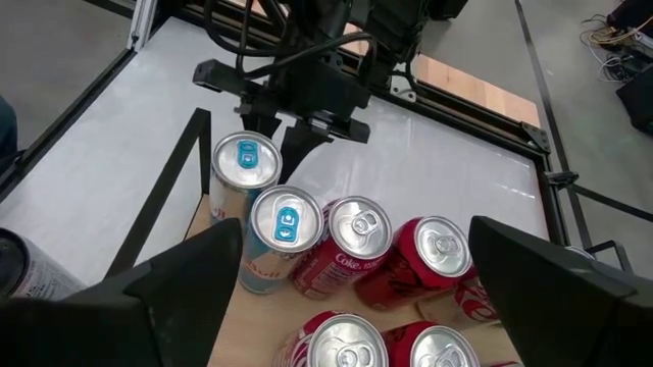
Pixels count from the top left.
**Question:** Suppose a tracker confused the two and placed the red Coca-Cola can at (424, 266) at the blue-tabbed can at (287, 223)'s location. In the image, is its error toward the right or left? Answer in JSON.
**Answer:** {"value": "left"}

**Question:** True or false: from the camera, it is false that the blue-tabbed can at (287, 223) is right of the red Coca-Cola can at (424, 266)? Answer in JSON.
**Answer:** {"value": "true"}

